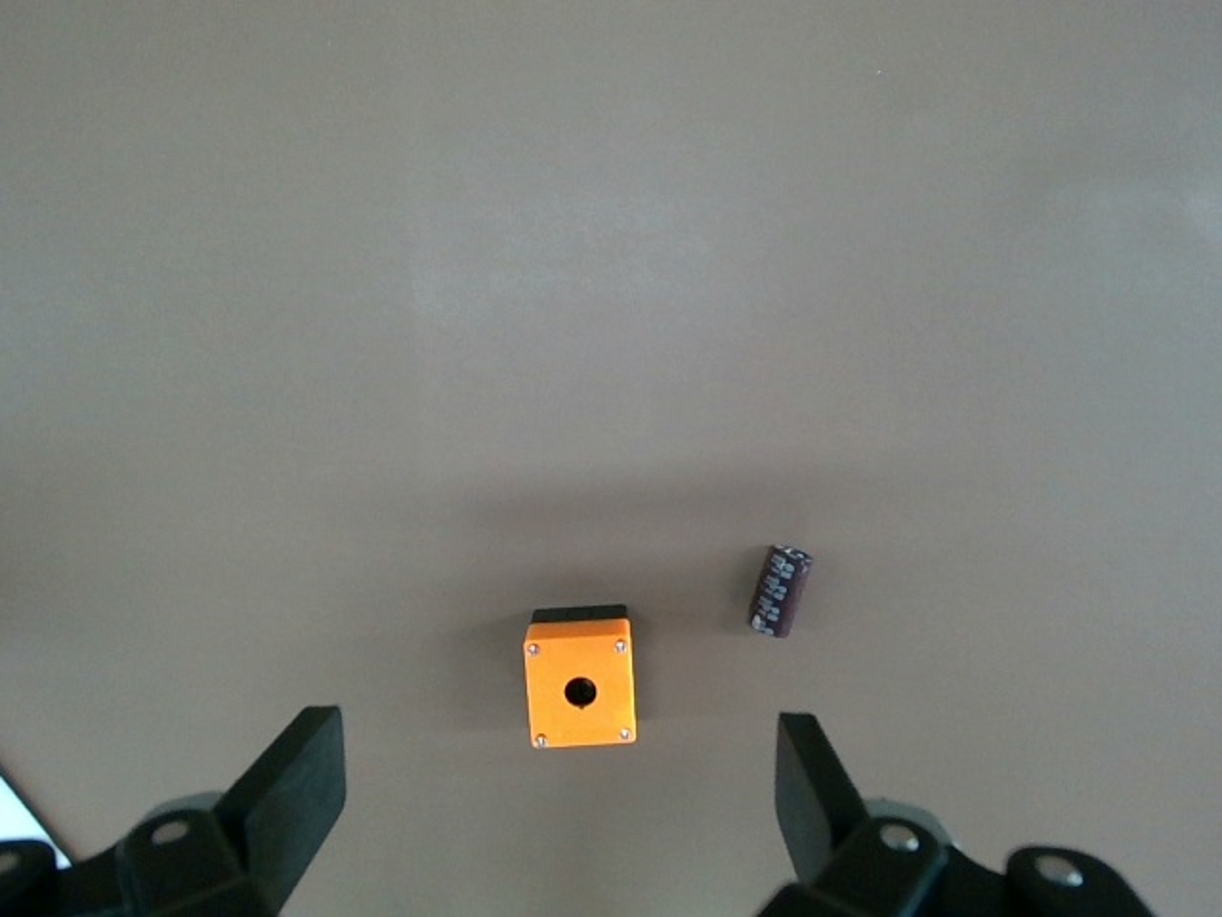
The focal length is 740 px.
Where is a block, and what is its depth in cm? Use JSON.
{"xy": [778, 591], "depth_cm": 53.2}
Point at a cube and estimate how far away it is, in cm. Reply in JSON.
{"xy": [581, 682], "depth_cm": 52.0}
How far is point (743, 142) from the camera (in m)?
0.505
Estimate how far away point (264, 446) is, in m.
0.532
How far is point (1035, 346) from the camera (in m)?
0.529
